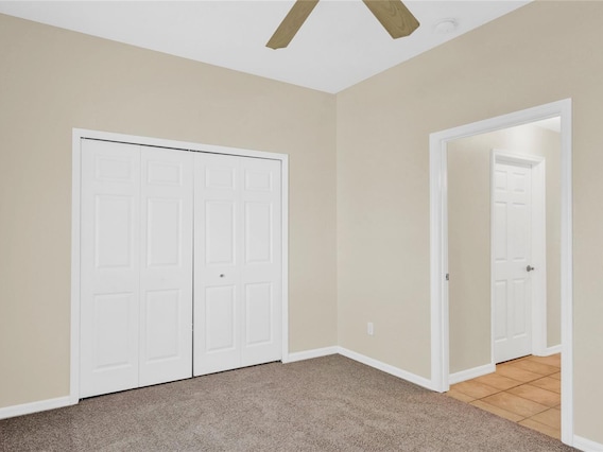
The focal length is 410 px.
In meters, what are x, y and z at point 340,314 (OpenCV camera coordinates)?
(0.43, 0.97, 4.46)

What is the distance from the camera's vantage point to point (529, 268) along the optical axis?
14.6 feet

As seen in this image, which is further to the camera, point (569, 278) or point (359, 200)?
point (359, 200)

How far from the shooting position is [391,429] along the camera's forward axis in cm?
268

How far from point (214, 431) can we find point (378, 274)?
2044 millimetres

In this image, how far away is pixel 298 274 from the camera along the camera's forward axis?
4250 mm

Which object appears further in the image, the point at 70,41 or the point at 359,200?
the point at 359,200

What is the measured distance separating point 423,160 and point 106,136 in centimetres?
263

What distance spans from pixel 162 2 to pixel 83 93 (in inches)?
39.5

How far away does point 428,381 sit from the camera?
3.42m

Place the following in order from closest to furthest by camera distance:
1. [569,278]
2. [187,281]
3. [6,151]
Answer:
[569,278]
[6,151]
[187,281]

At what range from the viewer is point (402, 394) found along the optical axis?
3.27 m

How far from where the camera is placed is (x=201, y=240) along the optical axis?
3.72m

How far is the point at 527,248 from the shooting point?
14.6ft

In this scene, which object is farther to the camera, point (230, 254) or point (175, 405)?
point (230, 254)

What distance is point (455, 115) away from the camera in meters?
3.24

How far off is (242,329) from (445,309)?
187 centimetres

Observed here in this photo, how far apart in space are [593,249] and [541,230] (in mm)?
2331

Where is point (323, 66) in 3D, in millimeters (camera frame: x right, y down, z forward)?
(204, -1493, 3804)

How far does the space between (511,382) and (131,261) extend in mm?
3455

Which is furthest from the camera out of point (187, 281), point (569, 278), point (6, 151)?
point (187, 281)

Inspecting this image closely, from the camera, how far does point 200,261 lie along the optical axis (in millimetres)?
3710

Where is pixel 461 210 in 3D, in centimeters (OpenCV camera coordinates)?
(145, -14, 369)
